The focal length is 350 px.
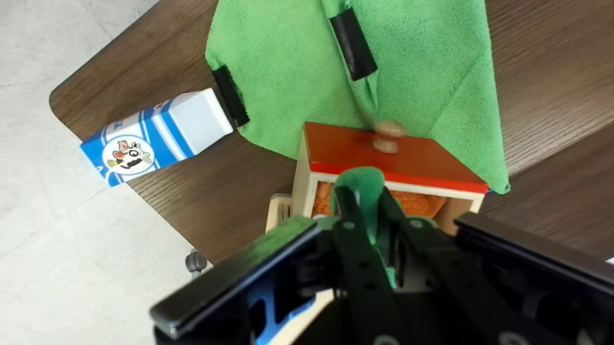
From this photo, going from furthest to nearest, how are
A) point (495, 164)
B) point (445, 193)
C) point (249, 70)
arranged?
point (495, 164) > point (249, 70) > point (445, 193)

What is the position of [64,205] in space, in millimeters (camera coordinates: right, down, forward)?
(-821, 108, 1192)

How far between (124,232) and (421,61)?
1.260 metres

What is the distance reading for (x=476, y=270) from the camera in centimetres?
9.6

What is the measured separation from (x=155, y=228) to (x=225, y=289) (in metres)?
1.281

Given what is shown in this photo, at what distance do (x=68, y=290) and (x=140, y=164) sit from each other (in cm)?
145.4

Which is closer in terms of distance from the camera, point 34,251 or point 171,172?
point 171,172

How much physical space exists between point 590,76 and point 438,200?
0.181 m

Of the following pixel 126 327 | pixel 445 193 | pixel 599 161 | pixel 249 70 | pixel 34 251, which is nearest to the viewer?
pixel 445 193

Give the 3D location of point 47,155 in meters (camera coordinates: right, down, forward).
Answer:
(-0.812, -0.058, 1.101)

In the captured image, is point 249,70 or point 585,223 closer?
point 249,70

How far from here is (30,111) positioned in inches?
40.51

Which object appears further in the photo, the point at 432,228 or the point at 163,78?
the point at 163,78

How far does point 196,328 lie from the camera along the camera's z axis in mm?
81

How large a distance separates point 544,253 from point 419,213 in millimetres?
143

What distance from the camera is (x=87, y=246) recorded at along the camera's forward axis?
1.279 metres

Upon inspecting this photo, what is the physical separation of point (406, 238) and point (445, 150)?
0.180m

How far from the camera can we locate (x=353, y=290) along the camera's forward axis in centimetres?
8.9

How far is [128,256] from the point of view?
1311 millimetres

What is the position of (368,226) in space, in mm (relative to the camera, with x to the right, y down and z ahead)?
(22, 19, 127)

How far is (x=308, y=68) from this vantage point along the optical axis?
0.278 metres

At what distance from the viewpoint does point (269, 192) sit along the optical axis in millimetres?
331

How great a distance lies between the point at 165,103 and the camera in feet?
0.871
